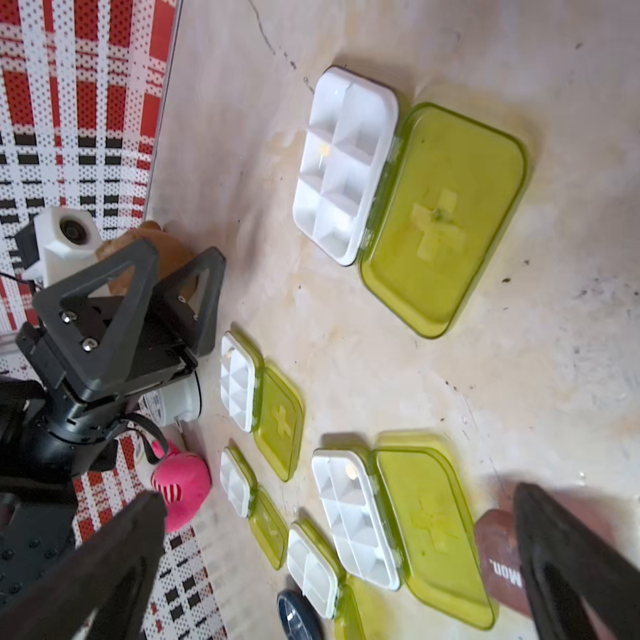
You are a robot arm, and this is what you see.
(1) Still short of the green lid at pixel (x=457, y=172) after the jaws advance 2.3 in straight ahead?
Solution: Yes.
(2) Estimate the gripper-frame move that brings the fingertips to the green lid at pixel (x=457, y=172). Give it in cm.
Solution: The hand-frame displacement from the fingertips to the green lid at pixel (x=457, y=172) is 5.9 cm right, 6.8 cm up and 12.3 cm forward.
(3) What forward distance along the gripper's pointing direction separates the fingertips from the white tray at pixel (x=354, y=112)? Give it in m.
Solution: Moving straight along its axis, the tool tip reaches the level of the white tray at pixel (x=354, y=112) after 0.159 m.
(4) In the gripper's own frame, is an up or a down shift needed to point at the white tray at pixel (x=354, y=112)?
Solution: To aim directly at the white tray at pixel (x=354, y=112), the end effector must shift, in its own frame, up.
